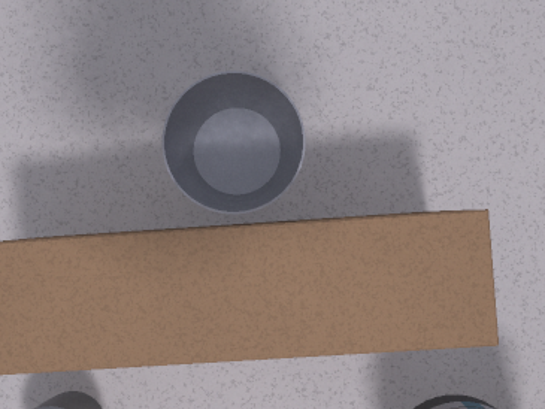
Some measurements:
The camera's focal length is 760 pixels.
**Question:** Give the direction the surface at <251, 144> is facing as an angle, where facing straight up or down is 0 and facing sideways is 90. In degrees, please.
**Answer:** 0 degrees

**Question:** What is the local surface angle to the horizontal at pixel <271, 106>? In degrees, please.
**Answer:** 78 degrees

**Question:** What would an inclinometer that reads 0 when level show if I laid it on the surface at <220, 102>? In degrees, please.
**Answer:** 77 degrees

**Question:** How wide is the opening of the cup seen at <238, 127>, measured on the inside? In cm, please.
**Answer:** 6.4 cm

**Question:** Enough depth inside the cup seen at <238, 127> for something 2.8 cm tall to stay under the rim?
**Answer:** yep

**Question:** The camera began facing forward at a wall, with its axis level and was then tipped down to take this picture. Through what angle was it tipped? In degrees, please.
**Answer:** 89 degrees

